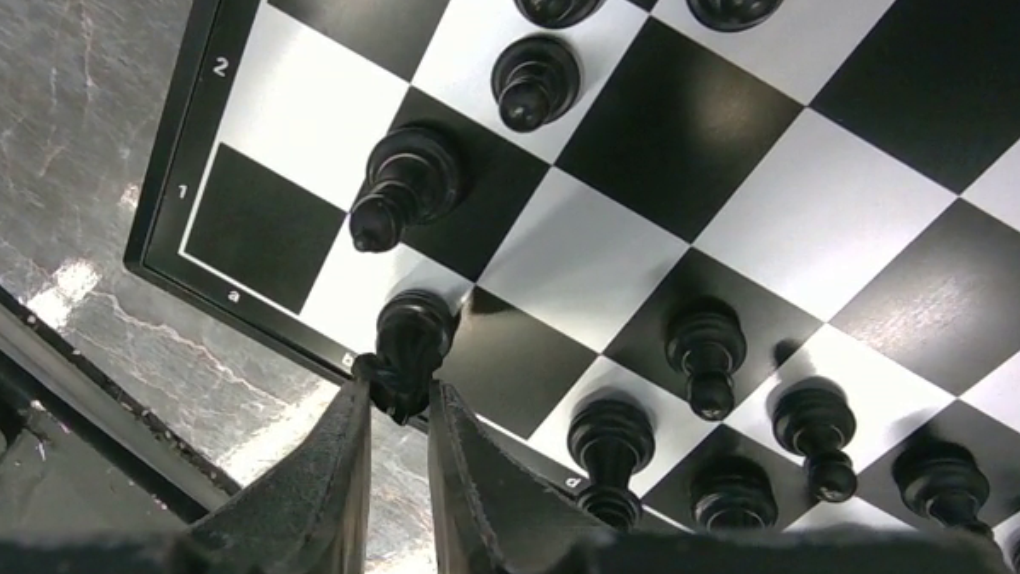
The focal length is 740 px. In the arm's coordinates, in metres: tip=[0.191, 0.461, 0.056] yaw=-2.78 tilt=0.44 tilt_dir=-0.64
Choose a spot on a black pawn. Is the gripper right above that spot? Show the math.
Black pawn: at (610, 433)
Where the gripper would land: (402, 390)
Gap right in the image ≈ 0.043 m
Gap up in the image ≈ -0.015 m
Image right, in the arm's axes = (cos(yaw), sin(yaw)) = (cos(-2.78), sin(-2.78)) = (-0.935, -0.354)
Image up, in the arm's axes = (-sin(yaw), cos(yaw)) = (0.354, -0.935)
Move = gap right · image right + gap up · image up = 0.043 · (-0.935, -0.354) + (-0.015) · (0.354, -0.935) = (-0.046, -0.001) m
Goal = tip + move = (0.191, 0.461) + (-0.046, -0.001) = (0.145, 0.460) m
Length of the move = √((-0.046)² + (-0.001)²) = 0.046 m
Lined up (within 0.02 m)? 0.046 ≥ 0.02, so no
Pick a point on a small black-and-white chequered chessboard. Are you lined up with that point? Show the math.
Small black-and-white chequered chessboard: at (850, 169)
Where the gripper would land: (402, 390)
Gap right in the image ≈ 0.077 m
Gap up in the image ≈ 0.047 m
Image right, in the arm's axes = (cos(yaw), sin(yaw)) = (cos(-2.78), sin(-2.78)) = (-0.935, -0.354)
Image up, in the arm's axes = (-sin(yaw), cos(yaw)) = (0.354, -0.935)
Move = gap right · image right + gap up · image up = 0.077 · (-0.935, -0.354) + 0.047 · (0.354, -0.935) = (-0.055, -0.071) m
Goal = tip + move = (0.191, 0.461) + (-0.055, -0.071) = (0.136, 0.390) m
Length of the move = √((-0.055)² + (-0.071)²) = 0.090 m
Lined up (within 0.02 m)? 0.090 ≥ 0.02, so no
